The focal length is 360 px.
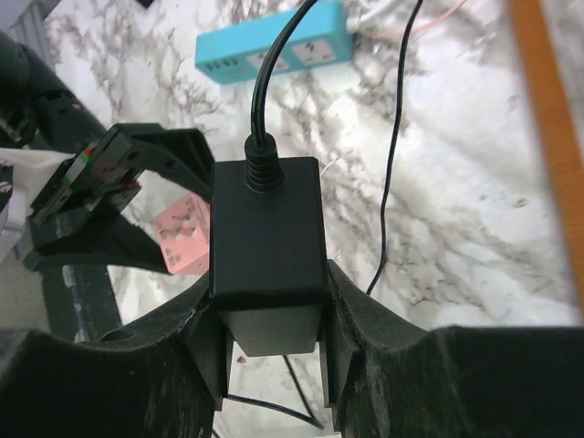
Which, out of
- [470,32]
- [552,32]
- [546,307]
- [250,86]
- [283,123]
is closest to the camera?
[546,307]

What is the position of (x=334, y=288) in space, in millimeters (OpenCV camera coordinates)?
(12, 20, 107)

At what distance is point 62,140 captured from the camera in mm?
254

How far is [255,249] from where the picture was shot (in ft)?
0.30

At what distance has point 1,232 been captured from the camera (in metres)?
0.19

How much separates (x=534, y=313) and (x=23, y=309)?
622 mm

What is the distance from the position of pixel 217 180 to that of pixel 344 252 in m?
0.23

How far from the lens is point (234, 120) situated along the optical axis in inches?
15.42

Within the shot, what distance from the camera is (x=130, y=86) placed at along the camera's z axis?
1.575 ft

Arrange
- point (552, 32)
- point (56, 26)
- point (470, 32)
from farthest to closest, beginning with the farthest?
point (56, 26) > point (470, 32) > point (552, 32)

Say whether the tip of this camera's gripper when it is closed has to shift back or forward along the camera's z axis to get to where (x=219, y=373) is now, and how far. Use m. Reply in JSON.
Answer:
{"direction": "back", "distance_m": 0.046}

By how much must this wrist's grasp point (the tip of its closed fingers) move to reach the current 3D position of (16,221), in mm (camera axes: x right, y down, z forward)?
(-145, -20, 43)

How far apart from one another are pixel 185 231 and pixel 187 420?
0.26 metres

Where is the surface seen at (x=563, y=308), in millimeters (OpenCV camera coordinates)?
(184, 60, 242)

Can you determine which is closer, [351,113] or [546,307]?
[546,307]

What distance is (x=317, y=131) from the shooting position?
1.131ft

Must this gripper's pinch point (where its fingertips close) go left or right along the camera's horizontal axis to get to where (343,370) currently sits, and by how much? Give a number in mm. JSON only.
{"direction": "right", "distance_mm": 17}

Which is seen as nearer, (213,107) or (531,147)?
(531,147)

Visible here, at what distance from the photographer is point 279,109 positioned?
36.7 cm

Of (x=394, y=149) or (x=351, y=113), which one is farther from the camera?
(x=351, y=113)

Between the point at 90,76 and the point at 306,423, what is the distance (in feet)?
1.79

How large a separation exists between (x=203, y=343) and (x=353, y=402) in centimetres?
3.8

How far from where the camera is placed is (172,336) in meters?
0.07

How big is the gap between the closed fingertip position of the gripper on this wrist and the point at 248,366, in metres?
0.23

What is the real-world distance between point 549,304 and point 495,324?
0.123 feet

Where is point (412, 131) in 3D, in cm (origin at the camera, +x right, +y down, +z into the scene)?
(10.1, -7.6, 30.4)

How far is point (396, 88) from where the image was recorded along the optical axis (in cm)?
31.6
